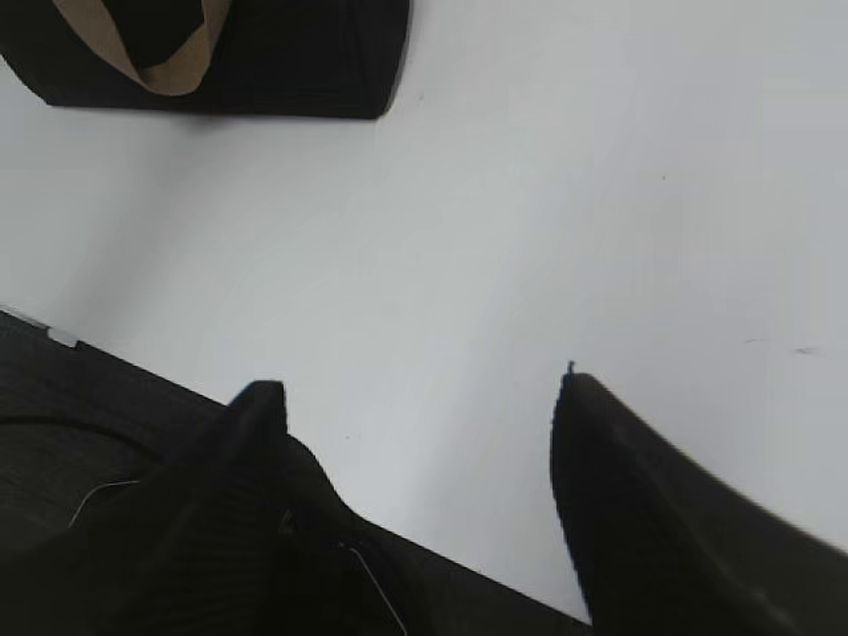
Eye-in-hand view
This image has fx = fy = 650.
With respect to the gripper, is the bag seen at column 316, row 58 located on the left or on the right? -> left
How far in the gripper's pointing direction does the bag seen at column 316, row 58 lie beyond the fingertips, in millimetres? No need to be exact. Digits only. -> 314
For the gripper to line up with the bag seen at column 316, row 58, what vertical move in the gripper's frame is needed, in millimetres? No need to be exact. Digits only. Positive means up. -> 40
